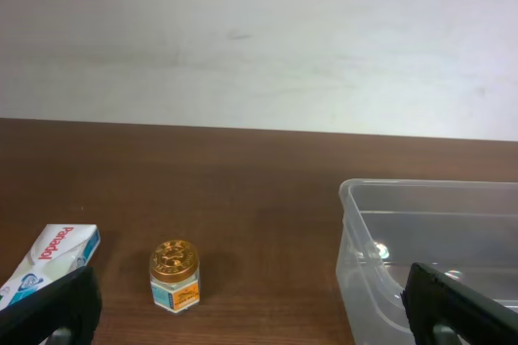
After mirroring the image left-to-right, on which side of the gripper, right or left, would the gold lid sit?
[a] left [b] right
b
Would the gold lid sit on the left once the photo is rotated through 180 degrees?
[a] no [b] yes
a
